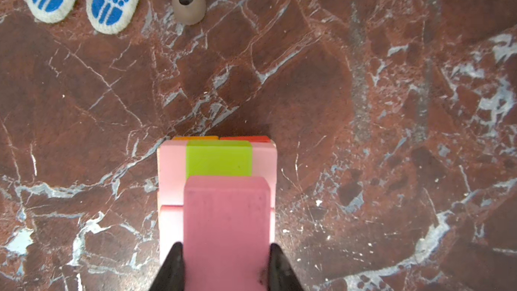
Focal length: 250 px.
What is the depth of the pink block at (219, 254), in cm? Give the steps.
Actual span ≈ 2.8 cm
Opposite edges: (183, 254), (268, 254)
Apparent span = 268 - 183 = 85 px
Distance from the camera = focal length * actual span / apparent span = 250 * 2.8 / 85 = 8.2 cm
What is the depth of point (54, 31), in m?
0.167
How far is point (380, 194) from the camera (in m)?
0.178
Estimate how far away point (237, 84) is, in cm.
17.1
